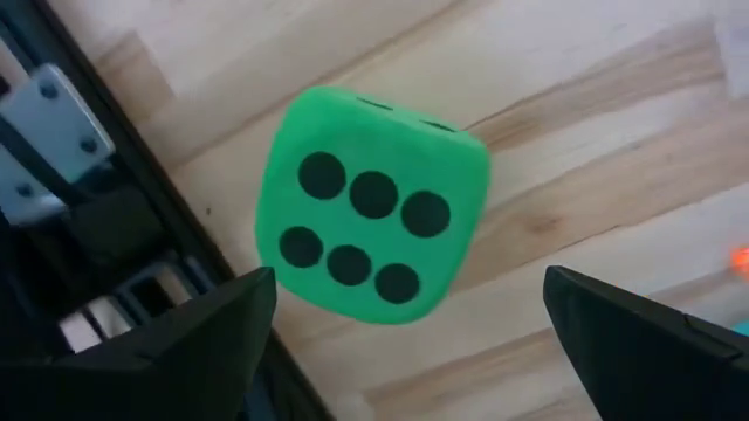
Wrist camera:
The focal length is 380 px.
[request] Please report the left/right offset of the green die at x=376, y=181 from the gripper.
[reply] Left: 1.1 centimetres.
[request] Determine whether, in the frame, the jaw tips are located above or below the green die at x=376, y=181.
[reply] Below.
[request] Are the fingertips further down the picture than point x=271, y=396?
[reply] No.
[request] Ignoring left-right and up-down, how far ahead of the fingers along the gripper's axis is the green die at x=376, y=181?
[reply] 2.9 centimetres.
